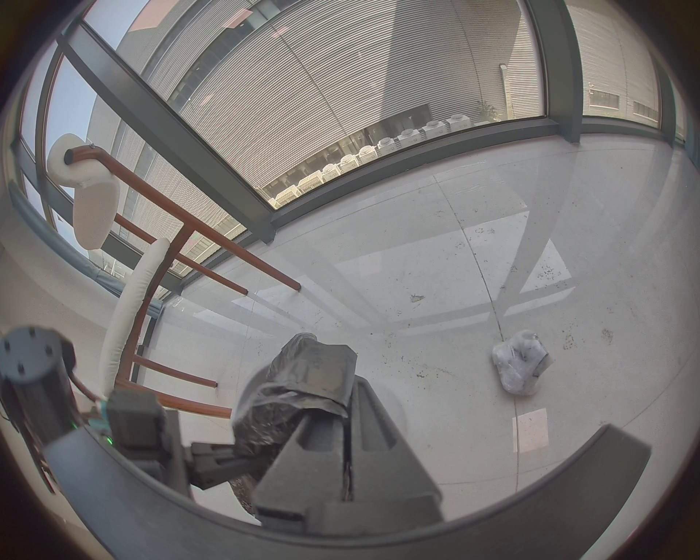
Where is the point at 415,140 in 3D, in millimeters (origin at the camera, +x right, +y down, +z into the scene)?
(261, -547, 606)

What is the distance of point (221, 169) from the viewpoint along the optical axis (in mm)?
643

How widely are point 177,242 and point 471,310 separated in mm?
681

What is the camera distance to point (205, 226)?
1.221 ft

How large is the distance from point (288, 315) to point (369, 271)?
11.97 inches

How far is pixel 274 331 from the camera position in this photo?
600 millimetres

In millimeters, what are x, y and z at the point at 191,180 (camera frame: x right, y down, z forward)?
(-642, -413, 573)

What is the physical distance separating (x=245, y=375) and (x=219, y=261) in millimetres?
904

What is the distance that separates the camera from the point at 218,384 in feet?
2.046

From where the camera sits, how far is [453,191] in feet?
1.676

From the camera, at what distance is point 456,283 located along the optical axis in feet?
1.292

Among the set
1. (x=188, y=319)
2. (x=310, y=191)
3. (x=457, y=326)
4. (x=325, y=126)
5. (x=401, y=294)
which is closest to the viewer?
(x=457, y=326)

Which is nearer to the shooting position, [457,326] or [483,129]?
[457,326]

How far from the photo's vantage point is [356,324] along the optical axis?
0.469m

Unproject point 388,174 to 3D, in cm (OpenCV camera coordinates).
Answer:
(15.5, -41.9, 66.9)

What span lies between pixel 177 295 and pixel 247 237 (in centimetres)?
121.0

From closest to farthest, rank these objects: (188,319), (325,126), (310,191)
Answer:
(325,126), (310,191), (188,319)

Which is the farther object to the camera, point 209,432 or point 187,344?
point 187,344

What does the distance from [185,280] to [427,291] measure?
190.7 centimetres

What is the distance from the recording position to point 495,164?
47.0 centimetres

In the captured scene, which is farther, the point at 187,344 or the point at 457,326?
the point at 187,344

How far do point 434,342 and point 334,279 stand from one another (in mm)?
334

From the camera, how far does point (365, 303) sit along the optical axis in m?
0.486
